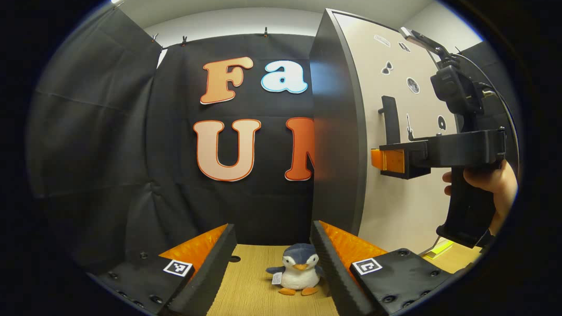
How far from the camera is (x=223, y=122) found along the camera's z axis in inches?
27.95

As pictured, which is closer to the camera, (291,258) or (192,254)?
(192,254)

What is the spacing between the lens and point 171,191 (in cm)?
68.5

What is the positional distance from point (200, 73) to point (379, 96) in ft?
2.78

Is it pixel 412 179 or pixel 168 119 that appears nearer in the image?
pixel 412 179

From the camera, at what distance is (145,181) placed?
0.62 meters

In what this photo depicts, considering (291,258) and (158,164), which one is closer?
(291,258)

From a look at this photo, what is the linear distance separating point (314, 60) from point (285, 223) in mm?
801

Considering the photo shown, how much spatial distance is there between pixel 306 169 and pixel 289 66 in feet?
1.98

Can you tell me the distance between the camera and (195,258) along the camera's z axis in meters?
0.08

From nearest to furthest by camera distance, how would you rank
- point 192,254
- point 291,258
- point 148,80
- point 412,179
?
1. point 192,254
2. point 412,179
3. point 291,258
4. point 148,80

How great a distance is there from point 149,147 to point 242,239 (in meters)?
0.70

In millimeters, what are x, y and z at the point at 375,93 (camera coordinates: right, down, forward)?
(185, -137, 262)

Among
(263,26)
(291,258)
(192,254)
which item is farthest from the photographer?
(263,26)

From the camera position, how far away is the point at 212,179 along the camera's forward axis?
2.336 ft

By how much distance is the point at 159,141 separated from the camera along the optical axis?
665mm

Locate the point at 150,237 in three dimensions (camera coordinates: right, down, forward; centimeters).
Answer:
(-64.2, 47.4, 55.7)

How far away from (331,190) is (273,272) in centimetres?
33.2

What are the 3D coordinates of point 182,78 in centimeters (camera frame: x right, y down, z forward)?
(-53.8, -49.0, 69.8)

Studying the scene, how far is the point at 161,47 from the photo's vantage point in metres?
0.62

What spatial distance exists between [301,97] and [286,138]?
24.1cm

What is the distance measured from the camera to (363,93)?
26.3cm

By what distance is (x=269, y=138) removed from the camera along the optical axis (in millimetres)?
711
